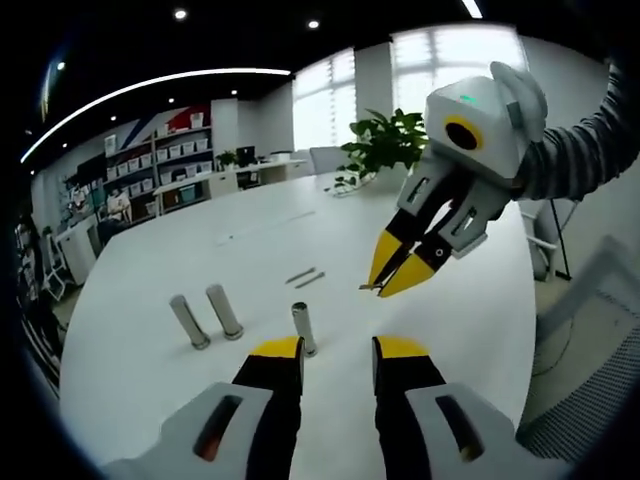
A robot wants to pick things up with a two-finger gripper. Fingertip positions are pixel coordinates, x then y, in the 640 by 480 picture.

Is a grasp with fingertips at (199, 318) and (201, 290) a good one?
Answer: No

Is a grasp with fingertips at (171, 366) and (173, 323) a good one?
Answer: No

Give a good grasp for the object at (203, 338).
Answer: [[174, 330], [203, 313]]

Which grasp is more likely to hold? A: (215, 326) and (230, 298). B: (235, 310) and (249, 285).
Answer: A

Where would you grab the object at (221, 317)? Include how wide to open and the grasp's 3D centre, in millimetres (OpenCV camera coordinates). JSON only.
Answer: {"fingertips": [[207, 319], [240, 305]], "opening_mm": 41, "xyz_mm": [-118, 72, 199]}

